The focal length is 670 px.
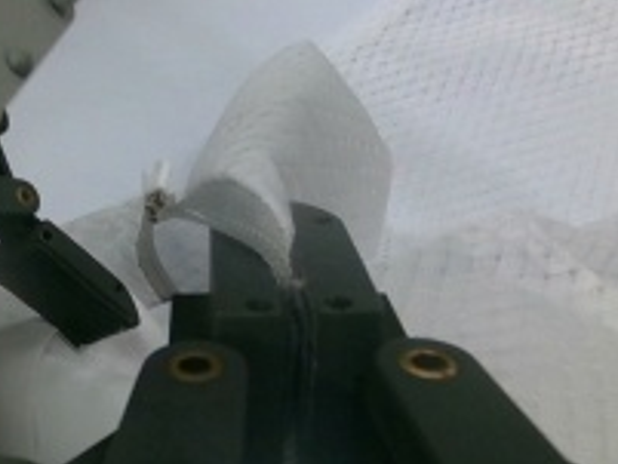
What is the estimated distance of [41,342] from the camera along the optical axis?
209 mm

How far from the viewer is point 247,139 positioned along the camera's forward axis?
0.470 ft

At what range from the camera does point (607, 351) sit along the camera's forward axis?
0.727 feet

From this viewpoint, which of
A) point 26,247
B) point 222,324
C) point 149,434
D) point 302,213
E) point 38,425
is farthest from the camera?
point 38,425

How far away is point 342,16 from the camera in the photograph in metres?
0.295

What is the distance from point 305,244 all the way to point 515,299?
5.06 inches

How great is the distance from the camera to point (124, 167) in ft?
0.844

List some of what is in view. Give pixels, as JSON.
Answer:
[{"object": "mesh bag", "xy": [607, 139]}]

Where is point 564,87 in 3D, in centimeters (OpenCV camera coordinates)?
(9.8, -5.7, 27.6)

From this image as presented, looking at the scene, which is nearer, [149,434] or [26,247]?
[149,434]

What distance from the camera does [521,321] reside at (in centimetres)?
22.5

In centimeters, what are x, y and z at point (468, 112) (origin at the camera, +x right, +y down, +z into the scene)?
(6.1, -4.7, 27.0)

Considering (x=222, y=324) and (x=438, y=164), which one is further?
(x=438, y=164)

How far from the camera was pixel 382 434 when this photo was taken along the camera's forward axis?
87 mm

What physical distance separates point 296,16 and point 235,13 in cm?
2.8

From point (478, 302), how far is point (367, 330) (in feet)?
0.444

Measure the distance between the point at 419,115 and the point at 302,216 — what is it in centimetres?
14.9

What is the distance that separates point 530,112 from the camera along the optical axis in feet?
0.887
